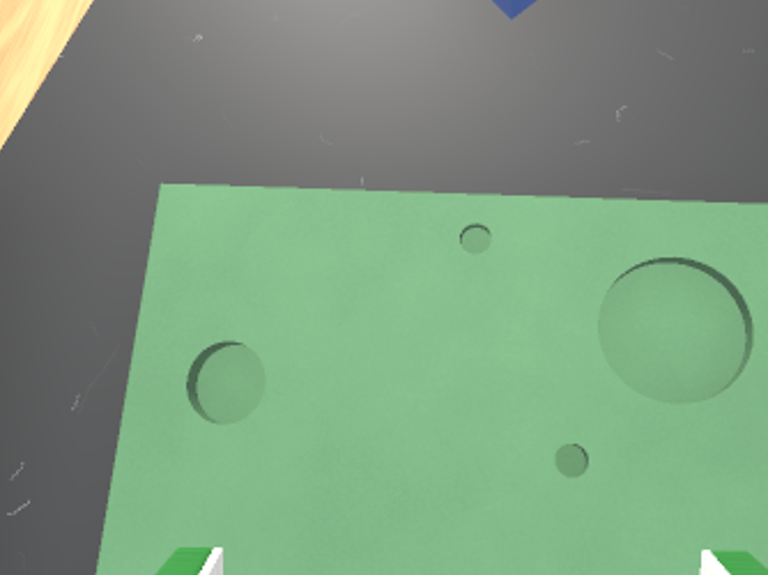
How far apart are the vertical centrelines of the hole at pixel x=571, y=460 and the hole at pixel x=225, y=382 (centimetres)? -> 8
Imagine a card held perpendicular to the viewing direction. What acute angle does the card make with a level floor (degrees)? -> 16
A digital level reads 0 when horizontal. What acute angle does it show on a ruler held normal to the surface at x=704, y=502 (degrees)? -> 90
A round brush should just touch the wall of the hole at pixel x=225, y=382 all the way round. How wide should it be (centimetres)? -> 2
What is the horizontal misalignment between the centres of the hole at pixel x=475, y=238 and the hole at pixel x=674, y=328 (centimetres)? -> 5
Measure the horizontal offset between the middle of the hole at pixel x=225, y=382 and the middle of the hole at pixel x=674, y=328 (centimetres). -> 11
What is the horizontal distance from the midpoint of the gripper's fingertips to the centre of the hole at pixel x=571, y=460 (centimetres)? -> 3
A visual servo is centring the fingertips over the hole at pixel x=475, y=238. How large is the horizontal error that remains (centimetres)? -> 8
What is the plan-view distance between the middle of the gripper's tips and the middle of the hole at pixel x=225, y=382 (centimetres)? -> 7
